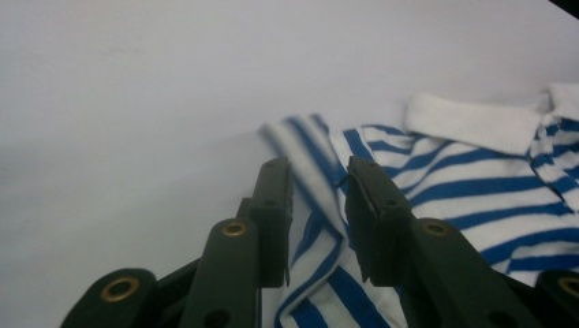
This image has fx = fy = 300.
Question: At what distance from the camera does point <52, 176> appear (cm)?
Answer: approximately 13.7 centimeters

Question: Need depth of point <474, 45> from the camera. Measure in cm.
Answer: approximately 29.1 centimeters

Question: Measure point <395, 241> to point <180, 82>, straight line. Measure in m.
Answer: approximately 0.164 meters

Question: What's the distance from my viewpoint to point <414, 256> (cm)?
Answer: approximately 6.5 centimeters

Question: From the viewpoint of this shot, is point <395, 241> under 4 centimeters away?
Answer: no

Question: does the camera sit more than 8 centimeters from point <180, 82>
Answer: yes

